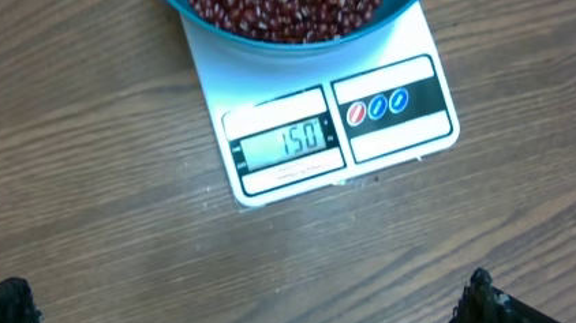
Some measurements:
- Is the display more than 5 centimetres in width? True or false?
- False.
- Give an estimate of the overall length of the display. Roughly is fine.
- 5 centimetres.
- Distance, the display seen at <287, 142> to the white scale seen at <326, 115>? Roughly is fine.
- 3 centimetres.
